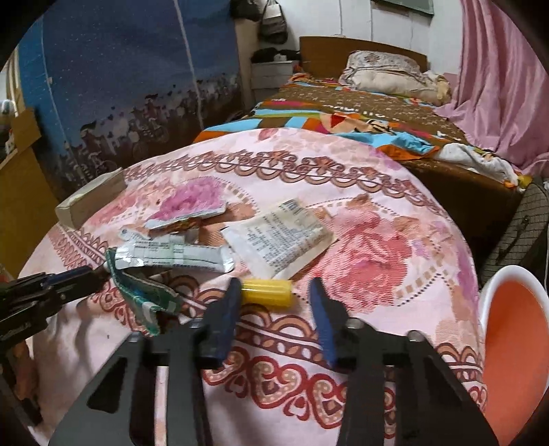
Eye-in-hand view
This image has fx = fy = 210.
Q1. Is the camera more than 0.07 meters away from the white printed pouch at column 278, row 237? (Y/N)
A1. Y

Q2. Is the camera more than 0.2 meters away from pixel column 423, row 170? (Y/N)
A2. Y

Q3. Is the camera more than 0.3 meters away from the yellow cylinder at column 267, row 292? (Y/N)
A3. N

Q4. Is the camera more than 2 meters away from the bed at column 360, row 103? (Y/N)
A4. N

Q5. Is the camera more than 0.05 meters away from pixel column 269, row 316? (Y/N)
A5. Y

